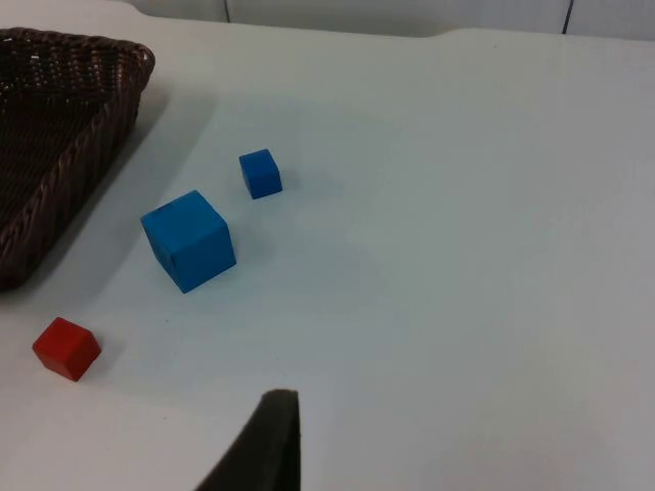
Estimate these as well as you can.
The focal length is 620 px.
Which is further into the scene, point (578, 133) or point (297, 52)?
Farther: point (297, 52)

Can you tell how far point (470, 278) is from the camera in cm?
Estimated at 49.1 cm.

What's the straight distance from point (599, 120) over to point (470, 278) in cm?
The distance is about 24.4 cm.

Tell me how far into the scene point (466, 40) sits, measured from the camera. Answer in cm.
It's roughly 71.2 cm from the lens.

Find the distance between point (539, 251) and the camera. Answer in cm.
Maybe 50.7 cm.

Compute the depth of point (599, 120) in camera coordinates. Answer in cm.
It's 61.0 cm away.

how far is point (297, 52) from point (58, 87) in real life
Answer in cm.
Around 25.6 cm, point to point.

Can you tell how far point (58, 87) is from the camera in cm?
Estimated at 63.7 cm.

